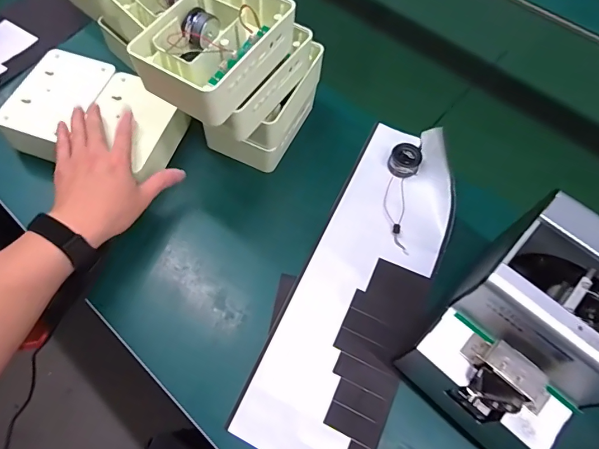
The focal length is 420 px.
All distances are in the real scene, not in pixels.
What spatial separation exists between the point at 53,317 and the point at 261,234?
89.3cm

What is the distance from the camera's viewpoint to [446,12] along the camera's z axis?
927mm

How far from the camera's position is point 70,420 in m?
0.989

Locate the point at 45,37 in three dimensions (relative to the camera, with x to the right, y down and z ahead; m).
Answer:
(-0.401, -0.294, 0.619)

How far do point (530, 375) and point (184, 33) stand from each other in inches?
17.37

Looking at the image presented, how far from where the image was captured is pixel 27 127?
488mm

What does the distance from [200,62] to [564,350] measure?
0.386 metres

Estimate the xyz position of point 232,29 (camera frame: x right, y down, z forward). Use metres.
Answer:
(-0.068, -0.193, 0.409)

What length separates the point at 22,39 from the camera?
24.08 inches

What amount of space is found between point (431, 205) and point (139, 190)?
1.133 ft

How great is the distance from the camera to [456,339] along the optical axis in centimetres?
38.3

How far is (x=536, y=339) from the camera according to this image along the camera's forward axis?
34.4 cm

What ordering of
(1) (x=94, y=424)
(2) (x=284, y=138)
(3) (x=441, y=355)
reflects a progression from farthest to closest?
(1) (x=94, y=424)
(2) (x=284, y=138)
(3) (x=441, y=355)

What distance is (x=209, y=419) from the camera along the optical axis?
405mm

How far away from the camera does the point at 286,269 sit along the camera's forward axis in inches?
18.98

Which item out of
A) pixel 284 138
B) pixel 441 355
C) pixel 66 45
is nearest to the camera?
pixel 441 355

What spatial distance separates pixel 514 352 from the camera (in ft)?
1.168

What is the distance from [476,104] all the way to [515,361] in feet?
1.497

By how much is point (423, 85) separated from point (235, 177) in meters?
0.378

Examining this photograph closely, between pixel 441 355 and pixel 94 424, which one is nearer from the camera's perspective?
pixel 441 355

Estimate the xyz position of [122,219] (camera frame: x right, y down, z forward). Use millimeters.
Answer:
(-187, -5, 420)

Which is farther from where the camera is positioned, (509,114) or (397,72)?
(397,72)

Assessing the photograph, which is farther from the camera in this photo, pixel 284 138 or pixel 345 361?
pixel 284 138
